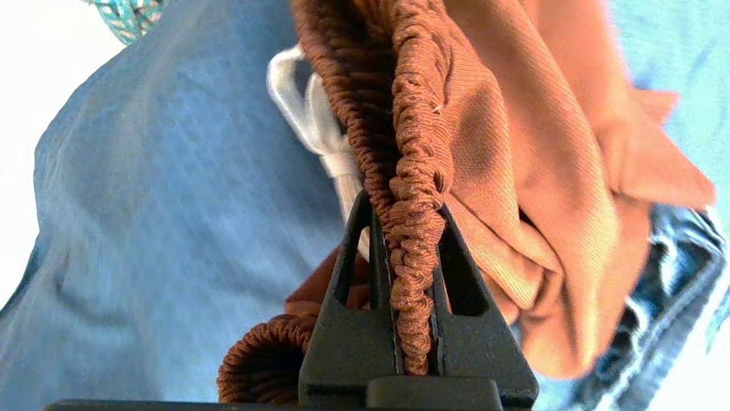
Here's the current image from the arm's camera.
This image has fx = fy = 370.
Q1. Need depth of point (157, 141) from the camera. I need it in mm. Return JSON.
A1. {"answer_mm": 172}

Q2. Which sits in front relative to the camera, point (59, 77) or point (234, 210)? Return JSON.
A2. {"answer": "point (234, 210)"}

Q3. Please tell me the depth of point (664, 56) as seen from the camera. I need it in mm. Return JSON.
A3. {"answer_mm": 365}

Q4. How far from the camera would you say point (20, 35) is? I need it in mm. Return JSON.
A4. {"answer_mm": 535}

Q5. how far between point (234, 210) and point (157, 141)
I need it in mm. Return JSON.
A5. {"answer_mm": 49}

